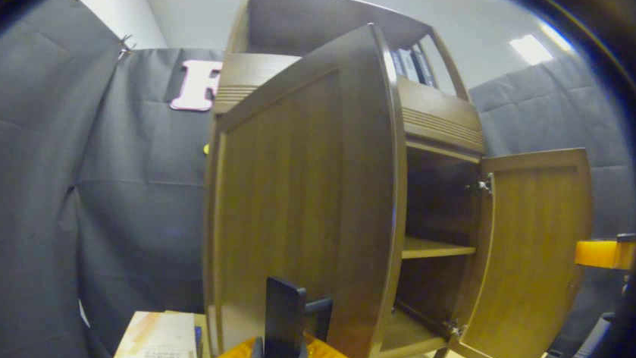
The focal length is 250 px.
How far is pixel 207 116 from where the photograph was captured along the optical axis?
3.321 feet

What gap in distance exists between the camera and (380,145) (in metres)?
0.115

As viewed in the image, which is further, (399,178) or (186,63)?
(186,63)

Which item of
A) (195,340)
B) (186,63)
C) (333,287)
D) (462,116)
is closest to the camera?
(333,287)

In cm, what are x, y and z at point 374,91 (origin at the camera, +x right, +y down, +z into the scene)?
(3.2, -5.4, 12.0)

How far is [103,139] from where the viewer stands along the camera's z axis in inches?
28.22

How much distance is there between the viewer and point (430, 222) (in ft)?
2.409

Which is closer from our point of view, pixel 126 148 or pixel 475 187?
pixel 475 187

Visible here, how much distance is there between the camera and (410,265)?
79.1cm

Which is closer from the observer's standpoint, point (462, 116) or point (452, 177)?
point (462, 116)

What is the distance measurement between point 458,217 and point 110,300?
1.305 metres

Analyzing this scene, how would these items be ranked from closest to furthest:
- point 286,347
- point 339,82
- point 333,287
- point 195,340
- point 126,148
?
point 286,347 → point 333,287 → point 339,82 → point 195,340 → point 126,148

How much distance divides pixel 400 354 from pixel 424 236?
1.454ft

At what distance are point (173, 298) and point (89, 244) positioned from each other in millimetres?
440

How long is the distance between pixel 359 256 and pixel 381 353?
0.580 m

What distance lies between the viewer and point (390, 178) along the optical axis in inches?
4.24

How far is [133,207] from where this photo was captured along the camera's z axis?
0.740m

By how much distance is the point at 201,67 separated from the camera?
1.051 metres

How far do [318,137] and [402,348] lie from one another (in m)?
0.653

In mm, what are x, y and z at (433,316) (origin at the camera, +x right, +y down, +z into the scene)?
(394, 461, 585)

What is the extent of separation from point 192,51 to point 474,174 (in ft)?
4.842

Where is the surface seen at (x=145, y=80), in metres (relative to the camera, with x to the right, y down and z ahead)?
(-0.815, -0.617, 0.893)

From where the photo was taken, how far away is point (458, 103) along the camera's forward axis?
1.813 ft
